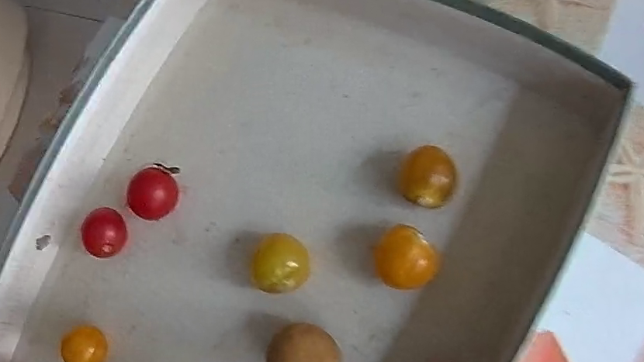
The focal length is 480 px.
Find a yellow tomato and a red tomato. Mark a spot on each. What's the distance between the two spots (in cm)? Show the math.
Yellow tomato: at (279, 260), depth ≈ 16.5 cm
Red tomato: at (154, 187), depth ≈ 18.7 cm
Offset in the image plane ≈ 6.0 cm
Depth offset = 18.7 - 16.5 = 2.2 cm
Distance = √(offset in the image plane² + depth offset²) = √(6.0² + 2.2²) = 6.4 cm
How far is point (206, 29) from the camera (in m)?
0.220
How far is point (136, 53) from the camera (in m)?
0.208
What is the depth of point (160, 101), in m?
0.220
